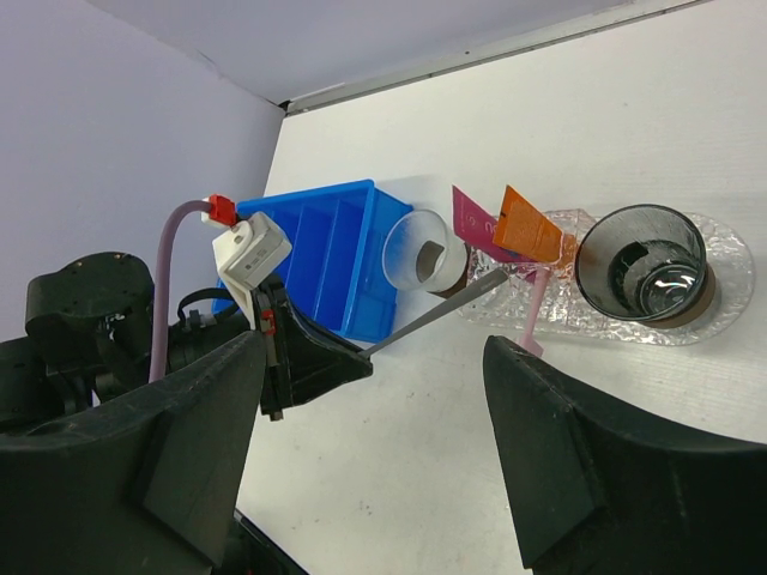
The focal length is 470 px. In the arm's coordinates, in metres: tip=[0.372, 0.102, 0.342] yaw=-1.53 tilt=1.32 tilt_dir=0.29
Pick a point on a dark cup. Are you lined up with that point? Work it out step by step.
Dark cup: pixel (642, 272)
Going straight down, the gripper lands at: (659, 414)
Gap right in the image ≈ 0.017 m, after correcting for the viewing angle (in raw pixels, the point is left of the landing spot)
Gap up in the image ≈ 0.108 m
Image right, in the arm's axes = (cos(yaw), sin(yaw)) = (cos(-1.53), sin(-1.53)) = (0.041, -0.999)
Image up, in the arm's axes = (-sin(yaw), cos(yaw)) = (0.999, 0.041)
Move = gap right × image right + gap up × image up = 0.017 × (0.041, -0.999) + 0.108 × (0.999, 0.041) = (0.109, -0.013) m
Goal = tip + move = (0.372, 0.102) + (0.109, -0.013) = (0.481, 0.089) m
Distance to move = √(0.109² + (-0.013)²) = 0.110 m
Lined up (within 0.02 m)? 0.110 ≥ 0.02, so no
